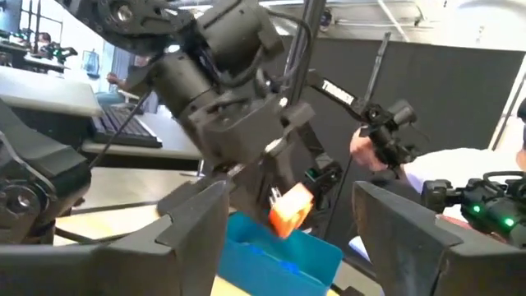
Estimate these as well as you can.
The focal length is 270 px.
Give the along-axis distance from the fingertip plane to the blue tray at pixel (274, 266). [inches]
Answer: about 7.2 inches
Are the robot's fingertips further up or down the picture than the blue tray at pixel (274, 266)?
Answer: up
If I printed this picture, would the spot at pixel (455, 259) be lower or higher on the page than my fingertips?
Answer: lower
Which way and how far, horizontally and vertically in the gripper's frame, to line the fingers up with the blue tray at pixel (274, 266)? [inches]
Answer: right: 0.1 inches, down: 8.2 inches
